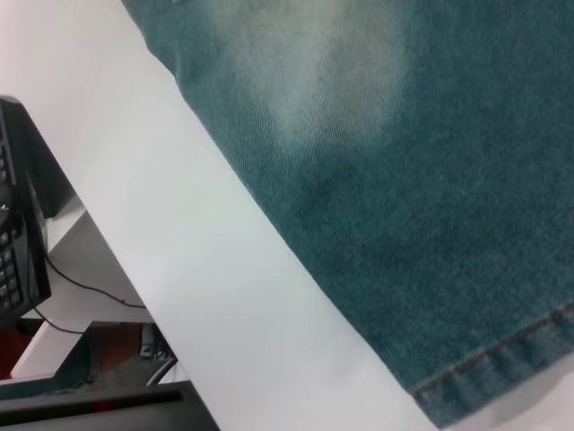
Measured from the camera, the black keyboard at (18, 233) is 0.656m away.
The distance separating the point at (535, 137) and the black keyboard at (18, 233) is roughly 0.614m.
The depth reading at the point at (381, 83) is 0.251m.
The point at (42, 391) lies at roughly 0.944m from the camera.
